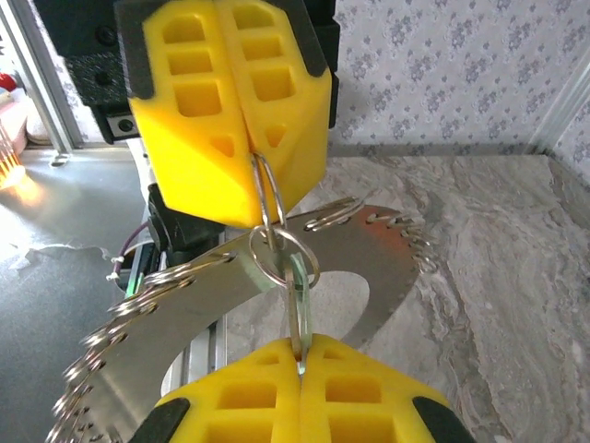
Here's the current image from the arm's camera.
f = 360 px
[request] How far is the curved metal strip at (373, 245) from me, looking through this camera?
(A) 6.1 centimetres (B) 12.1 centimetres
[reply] B
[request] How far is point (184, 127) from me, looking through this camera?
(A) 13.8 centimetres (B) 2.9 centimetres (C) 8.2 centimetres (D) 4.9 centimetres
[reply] C
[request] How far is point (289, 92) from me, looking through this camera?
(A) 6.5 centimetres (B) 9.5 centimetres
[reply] B
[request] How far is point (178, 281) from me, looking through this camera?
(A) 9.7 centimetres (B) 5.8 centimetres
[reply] A
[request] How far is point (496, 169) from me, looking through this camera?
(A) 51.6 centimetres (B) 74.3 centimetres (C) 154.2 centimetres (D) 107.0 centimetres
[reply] B
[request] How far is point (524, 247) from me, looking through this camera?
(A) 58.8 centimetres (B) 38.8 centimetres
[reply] A
